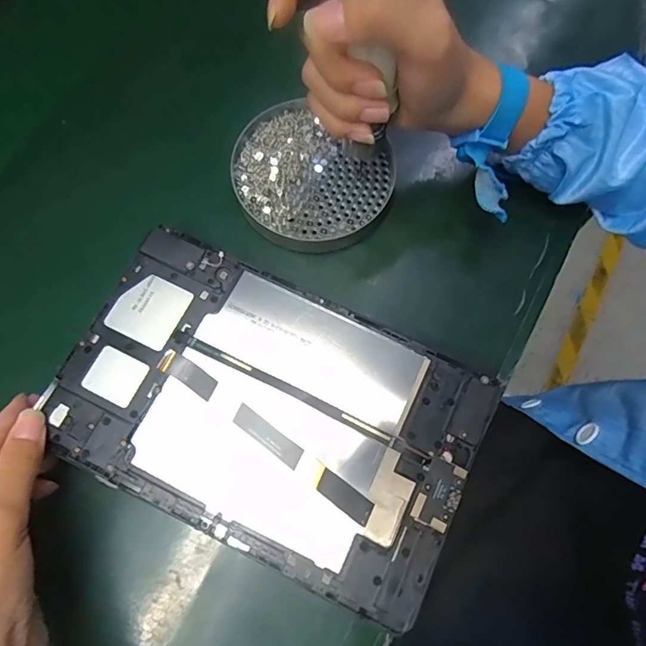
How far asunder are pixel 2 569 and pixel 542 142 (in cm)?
35.8

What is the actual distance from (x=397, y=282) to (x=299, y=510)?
0.16m

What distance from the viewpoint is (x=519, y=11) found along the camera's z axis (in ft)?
1.35

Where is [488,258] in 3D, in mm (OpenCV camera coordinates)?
(118, -46, 331)

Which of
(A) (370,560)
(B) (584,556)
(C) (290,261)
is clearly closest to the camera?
(A) (370,560)

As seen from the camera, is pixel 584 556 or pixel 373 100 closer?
pixel 373 100

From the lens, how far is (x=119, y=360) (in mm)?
279

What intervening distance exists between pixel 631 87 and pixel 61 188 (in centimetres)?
37.9

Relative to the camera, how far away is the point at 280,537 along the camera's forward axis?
0.835 ft

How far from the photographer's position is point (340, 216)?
32.5 centimetres

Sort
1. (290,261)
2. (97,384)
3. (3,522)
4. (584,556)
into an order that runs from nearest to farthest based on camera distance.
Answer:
(3,522) → (97,384) → (290,261) → (584,556)

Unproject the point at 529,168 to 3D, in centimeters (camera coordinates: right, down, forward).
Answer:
(13.5, -10.1, 30.5)

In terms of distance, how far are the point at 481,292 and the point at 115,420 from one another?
0.25 meters

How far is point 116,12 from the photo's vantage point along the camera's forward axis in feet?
1.33

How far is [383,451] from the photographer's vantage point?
265mm

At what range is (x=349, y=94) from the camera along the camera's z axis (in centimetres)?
23.7

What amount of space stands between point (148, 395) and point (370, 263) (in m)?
0.17

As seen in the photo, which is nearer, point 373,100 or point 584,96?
point 373,100

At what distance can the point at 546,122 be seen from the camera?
10.79 inches

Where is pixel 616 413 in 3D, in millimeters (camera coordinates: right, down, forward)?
(225, 69, 353)

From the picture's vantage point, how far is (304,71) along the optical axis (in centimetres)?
24.9

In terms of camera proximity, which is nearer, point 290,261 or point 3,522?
point 3,522

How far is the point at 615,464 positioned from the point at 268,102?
14.18 inches
